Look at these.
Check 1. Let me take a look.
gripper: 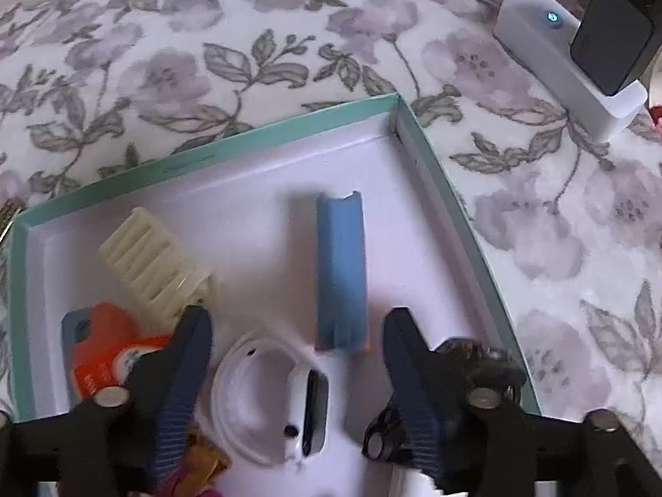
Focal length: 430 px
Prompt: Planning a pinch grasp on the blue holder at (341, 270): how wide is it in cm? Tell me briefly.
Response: About 1.9 centimetres, judging by the image.

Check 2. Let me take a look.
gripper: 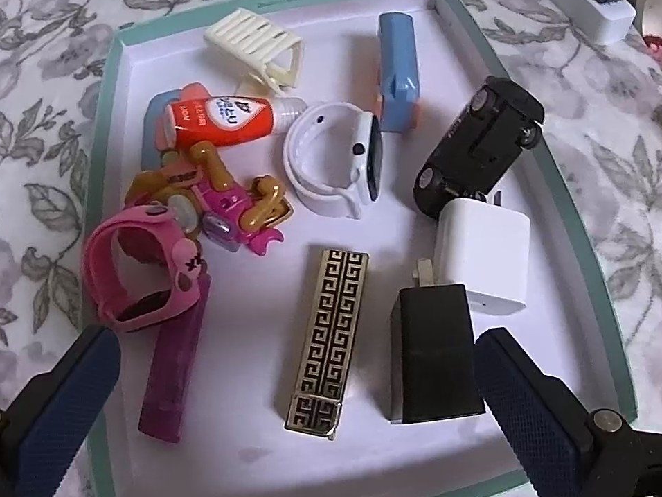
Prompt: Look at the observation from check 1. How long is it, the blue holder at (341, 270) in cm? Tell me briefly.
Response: 6.1 centimetres or so.

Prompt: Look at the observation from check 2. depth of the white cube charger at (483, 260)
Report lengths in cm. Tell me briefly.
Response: I'd say 16.0 centimetres.

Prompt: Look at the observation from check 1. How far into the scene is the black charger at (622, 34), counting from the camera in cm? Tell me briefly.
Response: 16.3 centimetres, roughly.

